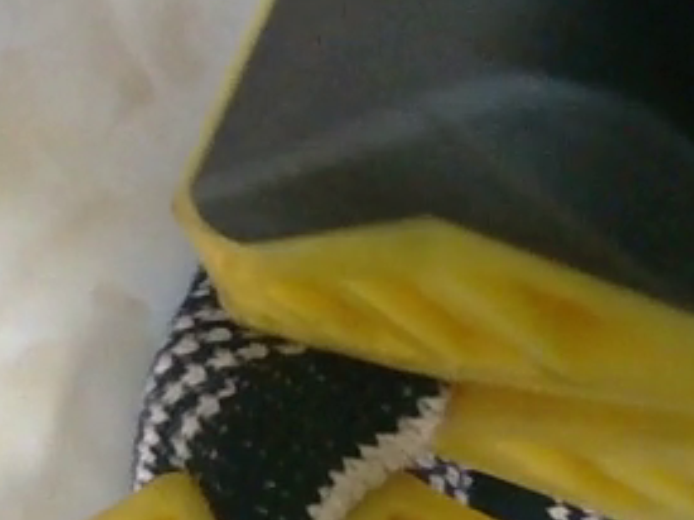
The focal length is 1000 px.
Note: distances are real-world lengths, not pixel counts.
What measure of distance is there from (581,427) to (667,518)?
14mm

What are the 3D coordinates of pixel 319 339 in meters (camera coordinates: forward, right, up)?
(0.082, -0.002, -0.006)

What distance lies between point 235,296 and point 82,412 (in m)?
0.033

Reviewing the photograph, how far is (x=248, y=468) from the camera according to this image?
0.082m

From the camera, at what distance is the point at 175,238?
111 mm

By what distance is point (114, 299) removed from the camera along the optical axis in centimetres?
10.6

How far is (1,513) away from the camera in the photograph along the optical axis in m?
0.098

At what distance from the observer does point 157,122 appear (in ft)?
0.359

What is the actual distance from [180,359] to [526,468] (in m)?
0.032

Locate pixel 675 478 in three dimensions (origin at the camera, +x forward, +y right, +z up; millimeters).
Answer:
(69, 21, -14)

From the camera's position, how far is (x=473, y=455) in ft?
0.289

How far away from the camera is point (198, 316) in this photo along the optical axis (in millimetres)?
98

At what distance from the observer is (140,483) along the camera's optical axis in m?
0.098

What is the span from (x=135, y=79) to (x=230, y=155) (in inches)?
1.99

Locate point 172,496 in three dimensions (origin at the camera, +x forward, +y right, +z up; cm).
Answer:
(8.5, -1.5, -2.0)

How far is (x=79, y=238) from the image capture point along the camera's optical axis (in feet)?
0.339

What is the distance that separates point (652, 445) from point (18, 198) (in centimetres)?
6.4

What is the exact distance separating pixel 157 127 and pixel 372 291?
5.6cm
